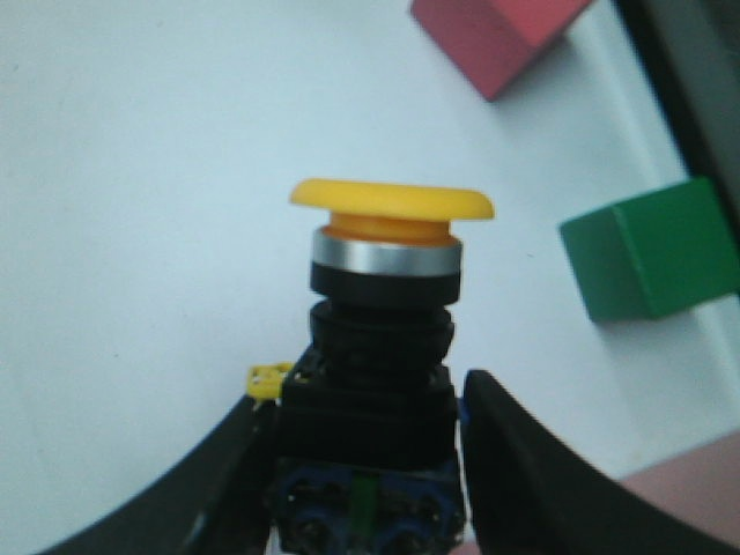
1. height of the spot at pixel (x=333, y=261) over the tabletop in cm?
16.4 cm
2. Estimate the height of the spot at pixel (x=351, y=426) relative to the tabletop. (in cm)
16.1 cm
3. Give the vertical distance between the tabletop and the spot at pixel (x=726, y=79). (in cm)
4.8 cm
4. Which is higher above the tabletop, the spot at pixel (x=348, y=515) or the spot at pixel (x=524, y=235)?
the spot at pixel (x=348, y=515)
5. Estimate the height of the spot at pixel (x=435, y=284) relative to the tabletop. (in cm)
16.7 cm
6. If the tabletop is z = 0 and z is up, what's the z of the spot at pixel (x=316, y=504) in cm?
15.7 cm
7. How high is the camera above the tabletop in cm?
26.3 cm
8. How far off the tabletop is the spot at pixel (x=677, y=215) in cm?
4.9 cm
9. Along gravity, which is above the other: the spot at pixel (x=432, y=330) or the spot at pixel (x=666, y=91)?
the spot at pixel (x=432, y=330)
